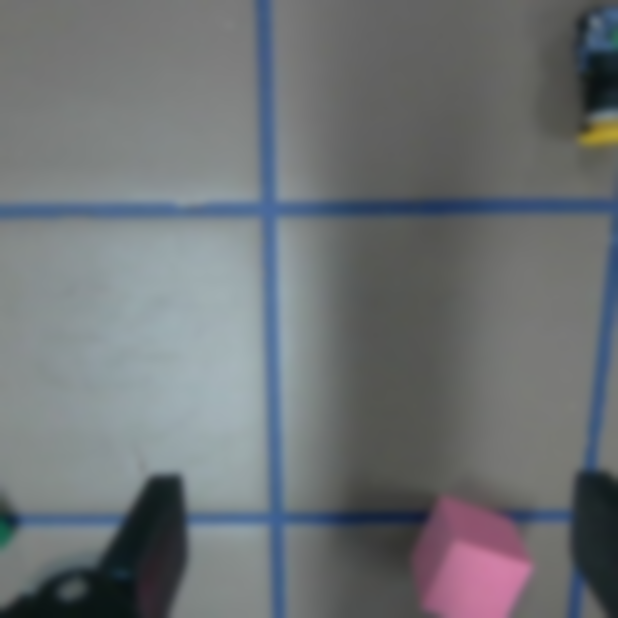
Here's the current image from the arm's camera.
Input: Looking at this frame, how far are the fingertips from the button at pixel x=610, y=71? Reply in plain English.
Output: 13.2 inches in a straight line.
